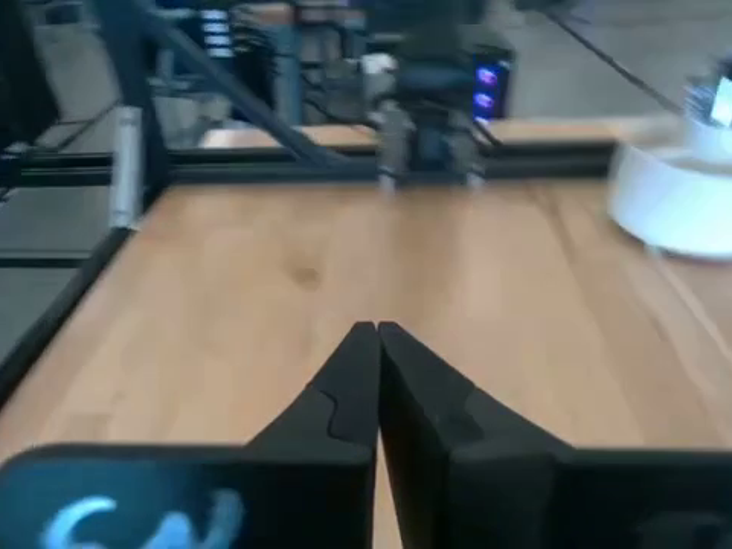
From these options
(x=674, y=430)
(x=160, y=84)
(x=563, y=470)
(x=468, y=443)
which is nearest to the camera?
(x=563, y=470)

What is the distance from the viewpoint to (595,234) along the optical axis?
0.565m

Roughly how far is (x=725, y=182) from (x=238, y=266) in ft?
1.509

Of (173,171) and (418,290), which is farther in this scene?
(173,171)

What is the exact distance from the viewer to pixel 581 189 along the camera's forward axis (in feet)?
2.133

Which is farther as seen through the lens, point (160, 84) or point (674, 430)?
point (160, 84)

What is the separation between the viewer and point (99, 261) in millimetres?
544

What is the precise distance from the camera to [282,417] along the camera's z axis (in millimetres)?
67

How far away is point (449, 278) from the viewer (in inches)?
19.97

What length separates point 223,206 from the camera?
65.0 cm

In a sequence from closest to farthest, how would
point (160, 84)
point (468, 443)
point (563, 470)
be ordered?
point (563, 470) → point (468, 443) → point (160, 84)

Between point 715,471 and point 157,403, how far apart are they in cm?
40.2

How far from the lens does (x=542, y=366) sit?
408mm

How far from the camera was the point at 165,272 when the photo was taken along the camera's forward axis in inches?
20.82

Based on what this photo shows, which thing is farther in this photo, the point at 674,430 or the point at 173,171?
the point at 173,171

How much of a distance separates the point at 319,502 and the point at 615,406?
0.392 m

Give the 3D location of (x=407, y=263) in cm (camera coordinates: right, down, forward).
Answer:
(4.2, -1.2, 53.0)

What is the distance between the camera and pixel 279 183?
2.295ft

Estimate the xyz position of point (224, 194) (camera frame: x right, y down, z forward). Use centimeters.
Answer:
(-19.6, -11.1, 68.0)

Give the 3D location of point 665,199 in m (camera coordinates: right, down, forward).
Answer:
(0.276, -0.070, 0.488)

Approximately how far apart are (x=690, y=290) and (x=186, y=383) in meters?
0.454

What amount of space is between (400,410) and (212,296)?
44.0 centimetres

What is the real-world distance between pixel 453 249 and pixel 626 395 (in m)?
0.225
